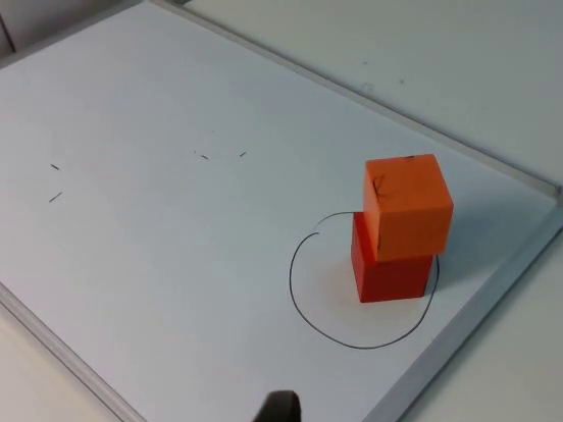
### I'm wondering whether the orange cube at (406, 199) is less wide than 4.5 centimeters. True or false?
false

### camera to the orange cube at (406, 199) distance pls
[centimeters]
around 41.5 centimeters

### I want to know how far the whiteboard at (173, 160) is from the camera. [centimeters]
around 59.1 centimeters

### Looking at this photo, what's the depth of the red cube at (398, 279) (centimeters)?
around 46.6 centimeters

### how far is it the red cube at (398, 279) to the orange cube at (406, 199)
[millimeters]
around 75 millimeters

